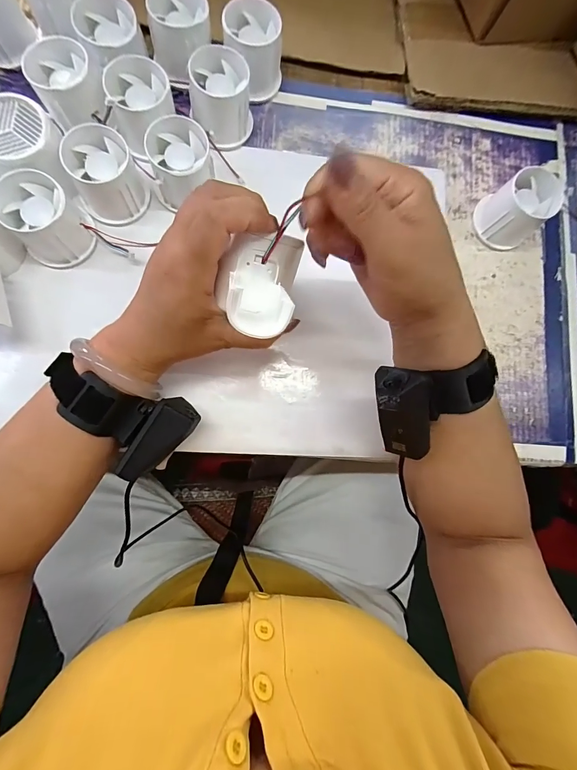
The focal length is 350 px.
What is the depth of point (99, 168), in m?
0.268
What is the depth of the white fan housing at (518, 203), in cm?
33.4
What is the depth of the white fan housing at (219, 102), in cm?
31.3
